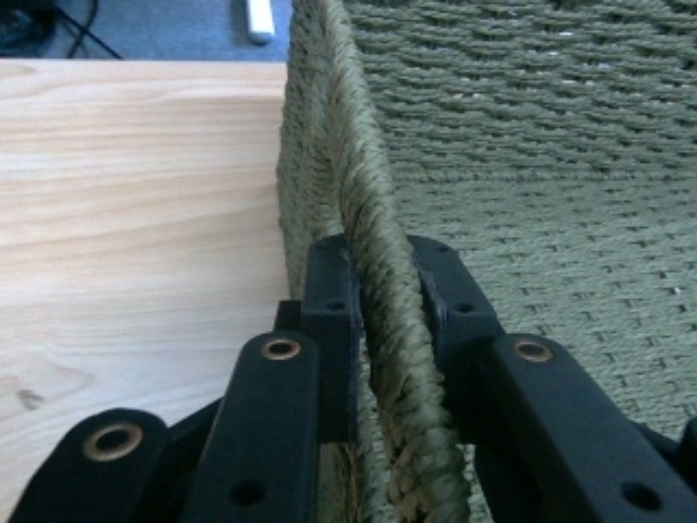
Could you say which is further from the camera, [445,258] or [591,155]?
[591,155]

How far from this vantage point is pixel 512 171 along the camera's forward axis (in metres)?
0.255

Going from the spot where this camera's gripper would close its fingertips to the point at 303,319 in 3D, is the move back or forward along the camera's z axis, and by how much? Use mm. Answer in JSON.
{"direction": "back", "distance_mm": 36}

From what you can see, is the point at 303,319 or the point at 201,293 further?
the point at 201,293

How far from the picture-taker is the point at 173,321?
188 millimetres

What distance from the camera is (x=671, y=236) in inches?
9.98

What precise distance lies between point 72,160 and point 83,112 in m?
0.036

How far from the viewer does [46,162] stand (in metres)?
0.224

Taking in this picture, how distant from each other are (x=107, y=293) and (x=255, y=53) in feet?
4.284

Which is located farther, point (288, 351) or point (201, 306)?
point (201, 306)

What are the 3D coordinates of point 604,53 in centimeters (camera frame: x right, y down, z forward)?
(11.3, -9.2, 21.2)

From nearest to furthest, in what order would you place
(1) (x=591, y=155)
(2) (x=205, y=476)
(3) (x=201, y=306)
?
1. (2) (x=205, y=476)
2. (3) (x=201, y=306)
3. (1) (x=591, y=155)

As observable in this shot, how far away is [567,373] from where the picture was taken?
67mm

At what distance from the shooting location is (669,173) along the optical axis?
0.918 ft

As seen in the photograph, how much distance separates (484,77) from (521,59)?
0.055 feet

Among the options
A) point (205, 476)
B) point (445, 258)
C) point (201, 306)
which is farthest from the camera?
point (201, 306)

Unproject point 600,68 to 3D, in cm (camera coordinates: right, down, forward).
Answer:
(11.4, -8.8, 21.7)

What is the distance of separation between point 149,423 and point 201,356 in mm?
126

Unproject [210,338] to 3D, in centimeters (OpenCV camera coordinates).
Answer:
(-5.5, 3.1, 18.6)

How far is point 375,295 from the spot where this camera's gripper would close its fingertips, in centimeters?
2.6

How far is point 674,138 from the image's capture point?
0.260 meters

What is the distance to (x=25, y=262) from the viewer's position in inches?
7.57

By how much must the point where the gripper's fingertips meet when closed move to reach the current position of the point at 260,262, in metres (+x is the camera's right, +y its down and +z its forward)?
(-0.045, -0.007, 0.097)

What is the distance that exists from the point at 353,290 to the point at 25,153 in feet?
0.712

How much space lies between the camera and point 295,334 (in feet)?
0.248

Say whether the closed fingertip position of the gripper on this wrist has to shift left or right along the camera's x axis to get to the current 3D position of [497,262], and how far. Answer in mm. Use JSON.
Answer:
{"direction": "right", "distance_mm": 64}
